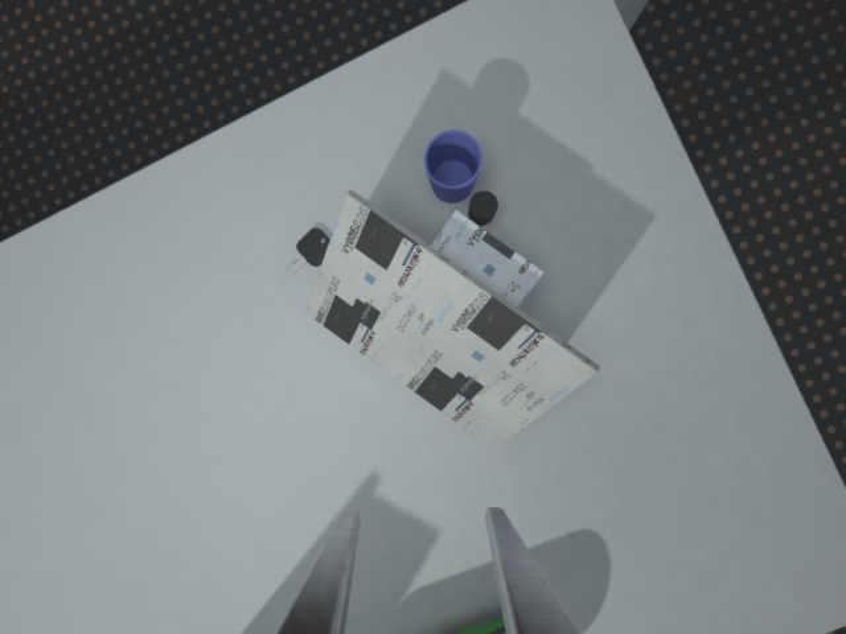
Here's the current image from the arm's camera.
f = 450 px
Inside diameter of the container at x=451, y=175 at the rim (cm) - 3.2cm
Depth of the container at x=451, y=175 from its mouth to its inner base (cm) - 4.5cm
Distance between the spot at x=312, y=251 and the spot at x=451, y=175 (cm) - 11.3cm
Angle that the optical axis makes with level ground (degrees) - 86 deg
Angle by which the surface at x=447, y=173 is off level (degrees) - 0 deg
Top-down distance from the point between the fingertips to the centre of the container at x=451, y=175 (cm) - 14.2cm
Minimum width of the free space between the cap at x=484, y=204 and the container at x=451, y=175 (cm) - 0.4cm
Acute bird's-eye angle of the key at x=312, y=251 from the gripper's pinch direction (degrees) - 41 deg
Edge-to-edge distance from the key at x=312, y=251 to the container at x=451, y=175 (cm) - 8.0cm
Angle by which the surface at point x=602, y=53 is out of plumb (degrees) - 90 deg
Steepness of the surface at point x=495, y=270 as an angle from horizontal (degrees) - 0 deg
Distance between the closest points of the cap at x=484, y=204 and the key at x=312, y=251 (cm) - 9.8cm
